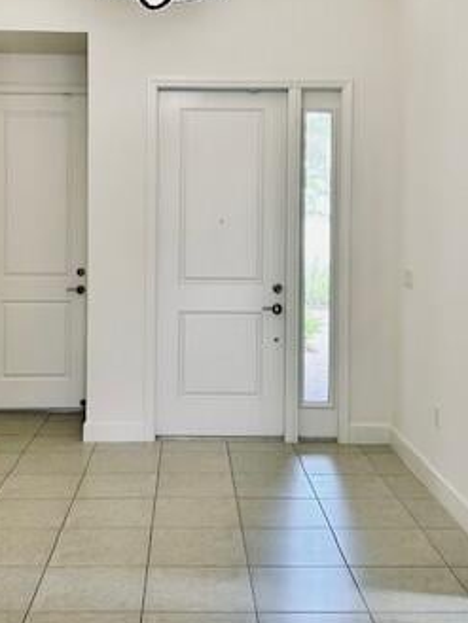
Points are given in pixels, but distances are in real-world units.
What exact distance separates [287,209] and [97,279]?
125 centimetres

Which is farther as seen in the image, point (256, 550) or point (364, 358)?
point (364, 358)

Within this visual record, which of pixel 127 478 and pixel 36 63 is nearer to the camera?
pixel 127 478

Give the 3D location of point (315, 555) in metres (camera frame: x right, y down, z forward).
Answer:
(0.33, 1.00, 3.36)

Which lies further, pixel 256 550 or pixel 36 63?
pixel 36 63

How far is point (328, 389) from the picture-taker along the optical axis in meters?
4.95

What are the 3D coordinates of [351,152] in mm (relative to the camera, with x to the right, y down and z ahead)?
(720, -979, 4700)

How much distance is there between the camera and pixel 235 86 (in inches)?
182

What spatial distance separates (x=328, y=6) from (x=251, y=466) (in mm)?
2762

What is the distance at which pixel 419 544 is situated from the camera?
3.49m

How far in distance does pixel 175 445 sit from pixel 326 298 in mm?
1301

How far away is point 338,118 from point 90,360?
2.14 meters

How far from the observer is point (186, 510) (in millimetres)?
3822

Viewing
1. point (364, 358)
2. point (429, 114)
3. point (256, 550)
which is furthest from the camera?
point (364, 358)

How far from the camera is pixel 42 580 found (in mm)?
3094

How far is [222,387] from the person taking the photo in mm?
4959

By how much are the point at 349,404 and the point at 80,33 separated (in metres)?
2.82

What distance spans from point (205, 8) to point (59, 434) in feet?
9.25

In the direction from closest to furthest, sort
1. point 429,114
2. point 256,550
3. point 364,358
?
point 256,550, point 429,114, point 364,358

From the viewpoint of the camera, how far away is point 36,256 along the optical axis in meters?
5.35

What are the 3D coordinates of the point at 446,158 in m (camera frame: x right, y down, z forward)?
(1.04, -0.75, 3.77)

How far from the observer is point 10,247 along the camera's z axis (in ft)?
17.4

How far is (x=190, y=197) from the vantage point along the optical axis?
480cm
